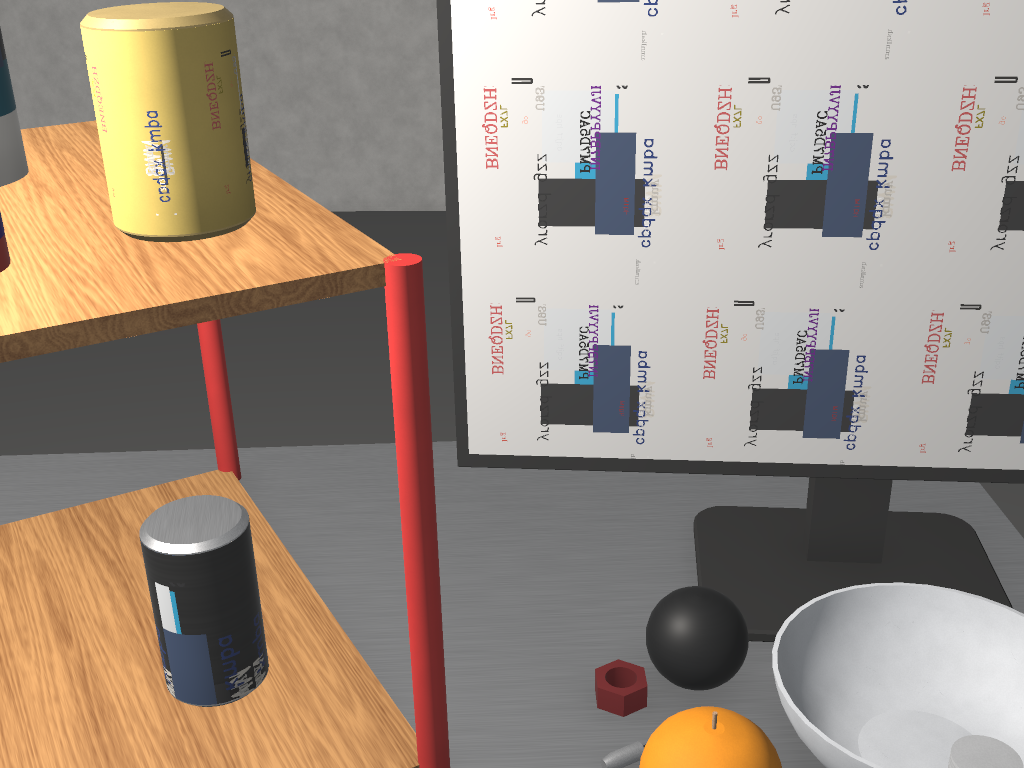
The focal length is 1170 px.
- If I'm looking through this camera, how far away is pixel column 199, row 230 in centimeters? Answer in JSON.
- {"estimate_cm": 59.4}
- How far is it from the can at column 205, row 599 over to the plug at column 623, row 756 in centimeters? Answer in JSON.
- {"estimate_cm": 26.9}
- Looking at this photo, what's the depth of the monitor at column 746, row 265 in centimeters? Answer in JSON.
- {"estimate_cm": 77.9}
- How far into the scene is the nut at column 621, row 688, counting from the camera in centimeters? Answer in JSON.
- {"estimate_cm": 74.3}
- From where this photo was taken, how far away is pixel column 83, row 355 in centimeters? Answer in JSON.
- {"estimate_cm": 290.4}
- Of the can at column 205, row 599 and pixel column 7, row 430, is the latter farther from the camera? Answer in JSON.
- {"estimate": true}
